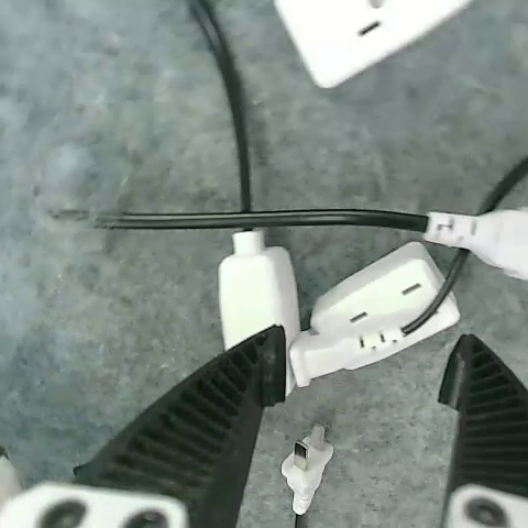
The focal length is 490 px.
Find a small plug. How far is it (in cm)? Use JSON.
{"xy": [301, 472], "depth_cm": 21.0}
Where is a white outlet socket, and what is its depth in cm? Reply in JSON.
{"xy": [389, 300], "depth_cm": 17.7}
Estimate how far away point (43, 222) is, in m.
0.187
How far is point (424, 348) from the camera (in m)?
0.206
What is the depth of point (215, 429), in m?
0.092
